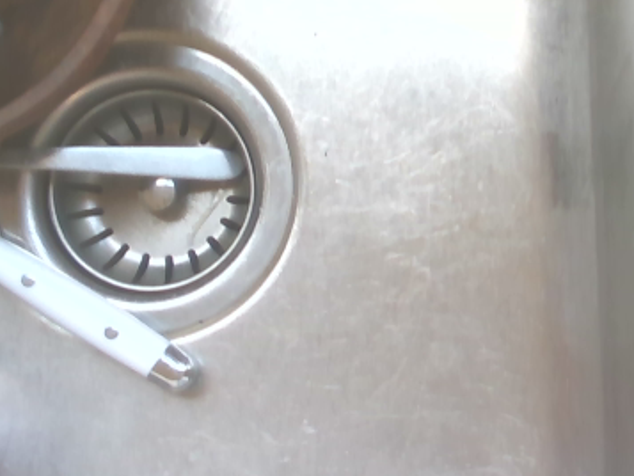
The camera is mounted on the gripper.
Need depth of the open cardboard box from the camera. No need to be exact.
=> I don't see the open cardboard box anywhere in the frame.
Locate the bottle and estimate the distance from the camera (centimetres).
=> I don't see any bottle in this image.
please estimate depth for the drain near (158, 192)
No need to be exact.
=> 39cm.
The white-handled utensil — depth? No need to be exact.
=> 38cm.
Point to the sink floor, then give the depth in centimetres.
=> (434, 210), 37cm
